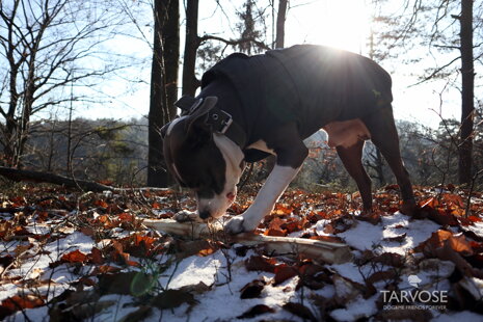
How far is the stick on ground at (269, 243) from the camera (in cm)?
70.1
